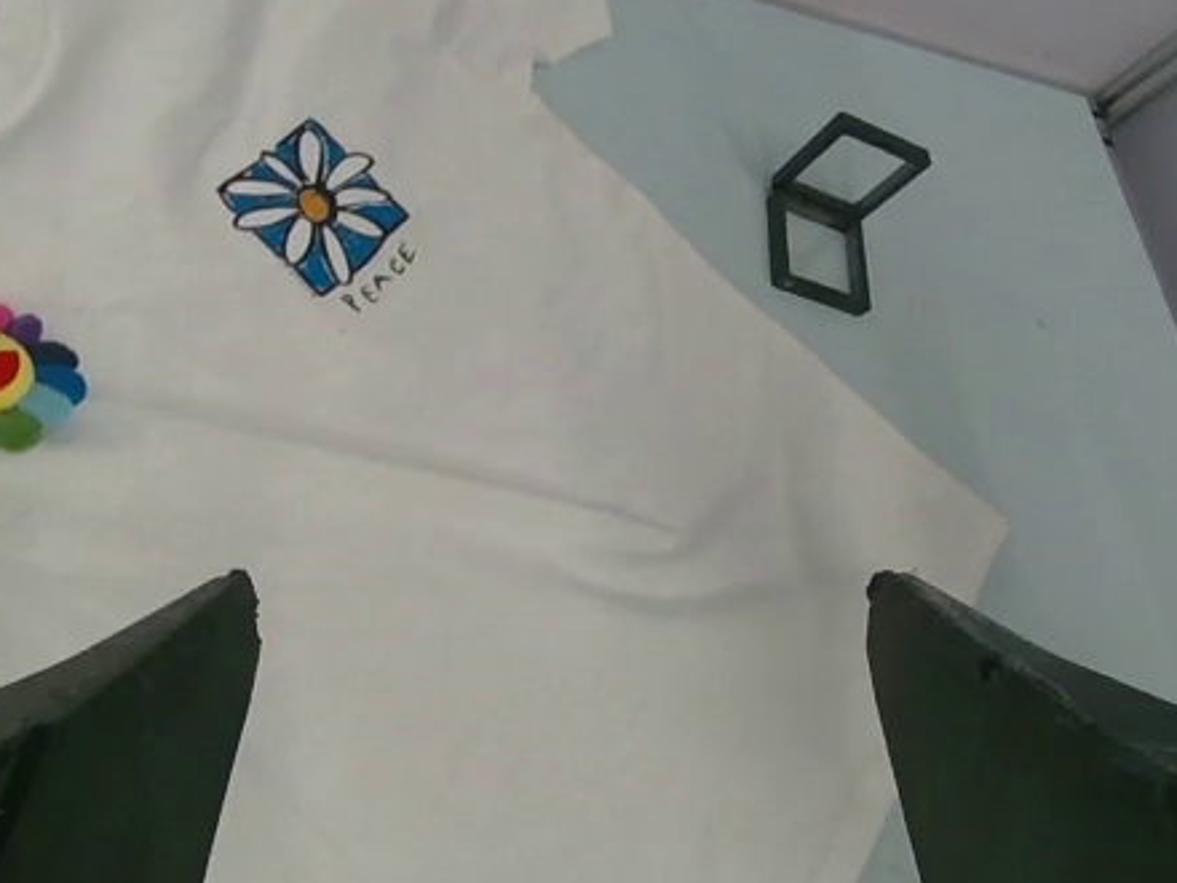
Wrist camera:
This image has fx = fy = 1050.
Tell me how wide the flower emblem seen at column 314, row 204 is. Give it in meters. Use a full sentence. The width of the flower emblem seen at column 314, row 204 is 0.069 meters.
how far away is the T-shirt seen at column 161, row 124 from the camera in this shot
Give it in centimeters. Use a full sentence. Measured from the camera, the T-shirt seen at column 161, row 124 is 47.0 centimeters away.
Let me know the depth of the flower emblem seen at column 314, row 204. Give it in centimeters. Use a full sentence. The camera sees the flower emblem seen at column 314, row 204 at a depth of 49.4 centimeters.
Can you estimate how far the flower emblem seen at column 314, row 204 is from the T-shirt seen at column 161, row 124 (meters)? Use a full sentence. The estimated distance from the flower emblem seen at column 314, row 204 to the T-shirt seen at column 161, row 124 is 0.075 meters.
